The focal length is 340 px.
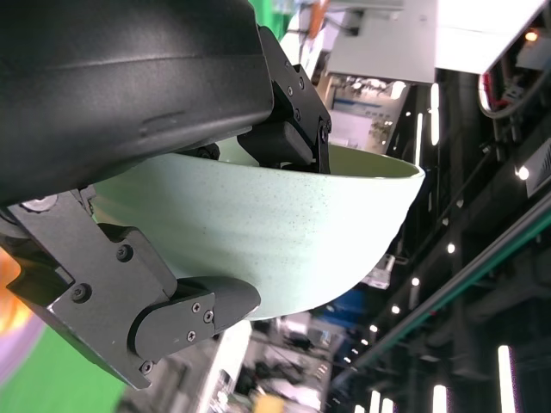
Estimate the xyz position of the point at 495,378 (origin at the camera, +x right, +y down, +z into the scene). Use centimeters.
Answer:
(272.3, 217.4, 423.4)

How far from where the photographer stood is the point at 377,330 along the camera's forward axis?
7059 mm

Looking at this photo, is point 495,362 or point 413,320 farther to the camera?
point 413,320

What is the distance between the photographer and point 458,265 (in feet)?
16.654

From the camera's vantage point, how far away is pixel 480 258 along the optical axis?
4.431 m

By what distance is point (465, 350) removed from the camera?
15.211 feet

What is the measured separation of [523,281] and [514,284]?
0.147 meters

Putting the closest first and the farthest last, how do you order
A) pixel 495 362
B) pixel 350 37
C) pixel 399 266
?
pixel 350 37, pixel 495 362, pixel 399 266

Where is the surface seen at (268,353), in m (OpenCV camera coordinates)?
(-0.253, 2.715, 6.260)

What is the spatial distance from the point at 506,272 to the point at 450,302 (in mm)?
1224

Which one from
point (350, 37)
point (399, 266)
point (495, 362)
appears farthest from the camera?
point (399, 266)

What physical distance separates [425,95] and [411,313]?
399.3 centimetres

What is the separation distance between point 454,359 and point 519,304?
1.346 metres

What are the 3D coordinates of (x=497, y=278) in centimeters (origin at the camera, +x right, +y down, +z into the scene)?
(290.9, 95.5, 449.8)

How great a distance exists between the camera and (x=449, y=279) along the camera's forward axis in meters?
5.357

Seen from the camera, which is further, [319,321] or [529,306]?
[319,321]

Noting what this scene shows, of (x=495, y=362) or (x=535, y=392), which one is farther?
(x=495, y=362)

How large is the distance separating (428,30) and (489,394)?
4.767 m

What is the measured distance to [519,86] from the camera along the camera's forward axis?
190.80 inches

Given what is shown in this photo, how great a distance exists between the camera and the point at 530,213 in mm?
3649

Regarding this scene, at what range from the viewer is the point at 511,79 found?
5005 millimetres

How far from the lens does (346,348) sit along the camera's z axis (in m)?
7.029

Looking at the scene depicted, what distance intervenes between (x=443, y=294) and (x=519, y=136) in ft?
8.413
